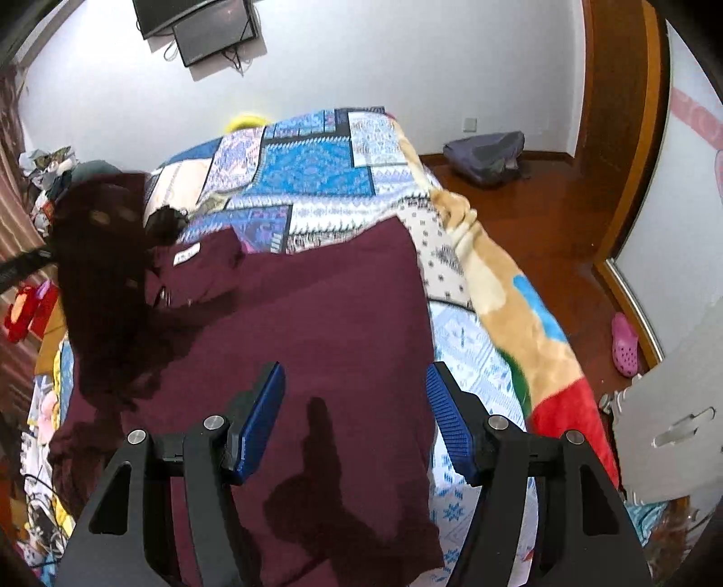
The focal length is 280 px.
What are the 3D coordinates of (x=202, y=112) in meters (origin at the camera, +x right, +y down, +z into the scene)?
(-0.810, -1.011, 1.087)

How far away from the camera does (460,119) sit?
1282 mm

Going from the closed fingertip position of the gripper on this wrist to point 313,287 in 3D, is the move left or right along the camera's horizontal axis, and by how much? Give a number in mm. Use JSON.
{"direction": "left", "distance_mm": 36}

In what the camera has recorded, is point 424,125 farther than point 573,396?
Yes

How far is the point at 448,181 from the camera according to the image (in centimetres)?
135.7

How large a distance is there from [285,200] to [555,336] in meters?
0.439

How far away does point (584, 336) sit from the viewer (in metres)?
0.733

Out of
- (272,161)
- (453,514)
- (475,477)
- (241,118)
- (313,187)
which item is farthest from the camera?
(241,118)

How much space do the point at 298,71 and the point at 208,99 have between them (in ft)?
1.643

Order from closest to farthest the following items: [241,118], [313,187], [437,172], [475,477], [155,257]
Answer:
1. [475,477]
2. [155,257]
3. [313,187]
4. [241,118]
5. [437,172]

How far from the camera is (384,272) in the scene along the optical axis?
0.232 metres

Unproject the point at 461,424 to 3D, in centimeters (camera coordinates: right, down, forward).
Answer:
(3.3, 3.8, 7.4)

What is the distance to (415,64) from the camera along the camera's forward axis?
1025mm

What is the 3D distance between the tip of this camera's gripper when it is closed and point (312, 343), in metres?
0.077

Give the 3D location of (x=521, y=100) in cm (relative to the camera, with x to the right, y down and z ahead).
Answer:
(102.8, -121.4, 113.4)

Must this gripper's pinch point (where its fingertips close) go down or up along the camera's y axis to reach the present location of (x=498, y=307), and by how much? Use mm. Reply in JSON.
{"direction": "up", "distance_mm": 29}

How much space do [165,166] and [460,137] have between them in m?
1.538

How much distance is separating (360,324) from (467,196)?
4.349 feet

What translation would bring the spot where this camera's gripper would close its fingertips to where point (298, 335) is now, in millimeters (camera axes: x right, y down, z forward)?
(-43, -10, 82)

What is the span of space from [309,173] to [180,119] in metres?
1.237

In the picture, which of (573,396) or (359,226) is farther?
(359,226)

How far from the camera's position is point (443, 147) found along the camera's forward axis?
131.1 cm

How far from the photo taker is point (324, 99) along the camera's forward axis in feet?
3.839

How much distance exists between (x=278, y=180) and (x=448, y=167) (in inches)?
49.69

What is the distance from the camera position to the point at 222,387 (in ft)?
0.631

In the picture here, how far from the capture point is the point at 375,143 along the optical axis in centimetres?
60.1

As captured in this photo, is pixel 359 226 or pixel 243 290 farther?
pixel 359 226
